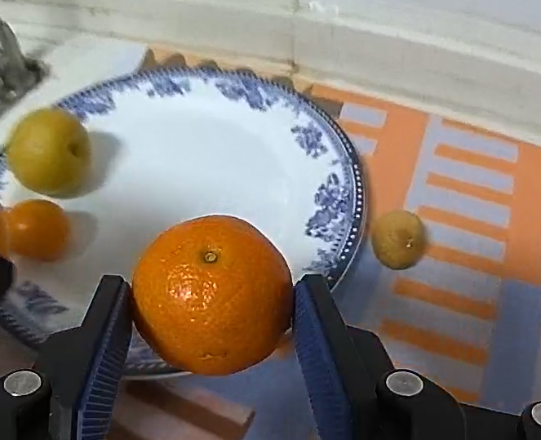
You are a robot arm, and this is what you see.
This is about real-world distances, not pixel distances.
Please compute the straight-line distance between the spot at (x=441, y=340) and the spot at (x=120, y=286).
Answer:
~15.7 cm
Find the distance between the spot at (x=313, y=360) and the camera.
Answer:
~9.9 cm
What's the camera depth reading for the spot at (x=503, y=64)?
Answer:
~28.7 cm
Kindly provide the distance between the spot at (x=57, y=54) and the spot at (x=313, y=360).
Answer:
~38.6 cm
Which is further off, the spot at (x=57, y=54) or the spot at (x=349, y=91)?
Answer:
the spot at (x=57, y=54)
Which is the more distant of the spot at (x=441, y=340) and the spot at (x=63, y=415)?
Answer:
the spot at (x=441, y=340)
